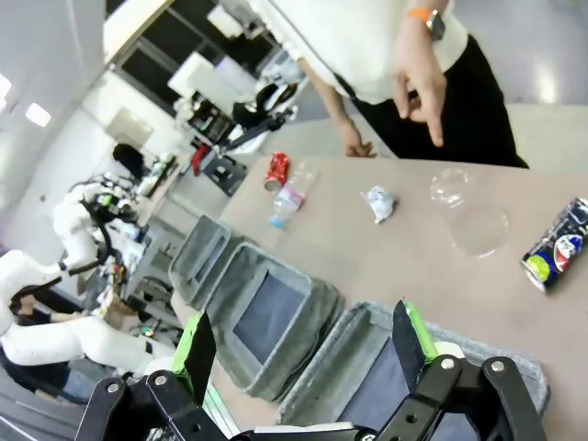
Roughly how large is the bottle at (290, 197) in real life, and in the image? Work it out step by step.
True size: about 19.1 cm
Edge pixels: (275, 225), (309, 165)
Apparent size = sqrt((309 - 275)^2 + (225 - 165)^2) = 69 px
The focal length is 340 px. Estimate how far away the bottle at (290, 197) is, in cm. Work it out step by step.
Depth = focal length * true size / apparent size = 340 * 19.1 / 69 = 94.1 cm
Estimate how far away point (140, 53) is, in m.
4.106
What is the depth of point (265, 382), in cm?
53.1
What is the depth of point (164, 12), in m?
4.043
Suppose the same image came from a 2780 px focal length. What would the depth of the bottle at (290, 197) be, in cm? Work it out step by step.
Depth = focal length * true size / apparent size = 2780 * 19.1 / 69 = 769.5 cm
